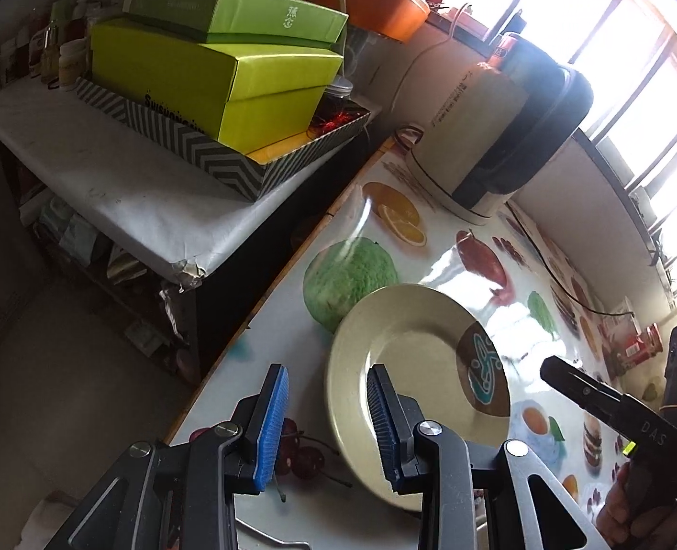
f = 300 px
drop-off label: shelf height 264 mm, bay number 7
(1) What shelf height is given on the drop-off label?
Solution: 264 mm
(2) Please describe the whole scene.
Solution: A cream plate with a dark decorated patch sits on a table covered in pictures of fruit and other food, with a gripper reaching in from the bottom edge. An electric kettle stands towards the back, near a barred window. On the left, a separate counter holds green boxes on a black-and-white patterned tray or lid.
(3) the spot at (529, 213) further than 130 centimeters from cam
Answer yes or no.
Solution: No.
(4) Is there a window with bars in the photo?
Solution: Yes, there is a barred window at the upper right.
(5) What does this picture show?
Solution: A black gripper with blue-lined jaws is held over a cream plate on a table with a food-patterned cover.
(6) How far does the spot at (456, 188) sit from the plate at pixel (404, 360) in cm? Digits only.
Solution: 22.9
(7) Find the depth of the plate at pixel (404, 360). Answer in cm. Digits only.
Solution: 17.7
